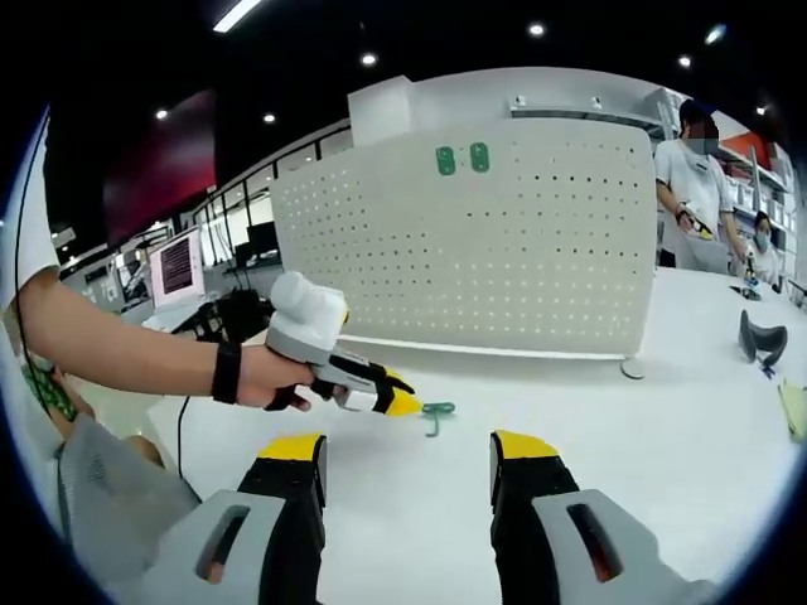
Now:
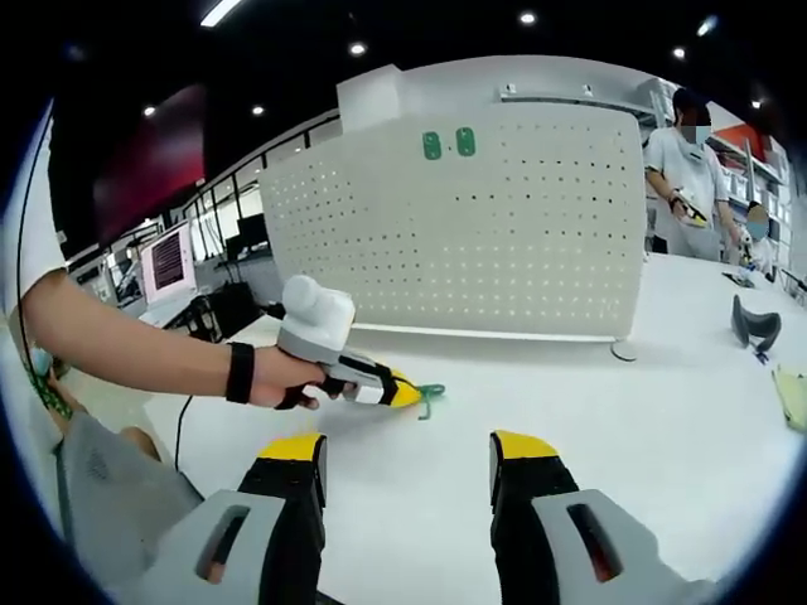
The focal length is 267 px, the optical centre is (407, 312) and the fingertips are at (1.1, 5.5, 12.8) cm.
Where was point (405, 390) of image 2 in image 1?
[402, 398]
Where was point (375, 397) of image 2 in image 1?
[368, 403]
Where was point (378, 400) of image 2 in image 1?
[372, 406]
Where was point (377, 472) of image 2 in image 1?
[381, 485]
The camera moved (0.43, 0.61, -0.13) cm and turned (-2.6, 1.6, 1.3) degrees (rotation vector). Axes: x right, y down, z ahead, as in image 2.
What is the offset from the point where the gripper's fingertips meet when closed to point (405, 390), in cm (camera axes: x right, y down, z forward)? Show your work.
Same point in image 1: (402, 398)
Lens distortion: small
Without the rotation = (402, 398) rotated by (2.6, -1.6, -1.3) degrees = (396, 385)
Parallax in x = 396 − 405 = -9 px, too small to triangulate
Depth ≈ 30.0 cm
Right of the camera ≈ -0.2 cm
Down from the camera ≈ 9.0 cm
Offset = (right, down, depth) − fingertips = (-0.2, 9.0, 30.0) − (1.1, 5.5, 12.8) = (-1.3, 3.5, 17.2) cm
Would the fingertips close on that exact spot? no
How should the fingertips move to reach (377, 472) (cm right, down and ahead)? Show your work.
Same point in image 1: (381, 485)
Lens distortion: too large to triangulate
Depth ≈ 23.7 cm
Right of the camera ≈ -3.1 cm
Down from the camera ≈ 16.4 cm
Offset = (right, down, depth) − fingertips = (-3.1, 16.4, 23.7) − (1.1, 5.5, 12.8) = (-4.2, 10.9, 10.9) cm
Would the fingertips close on that exact spot? no
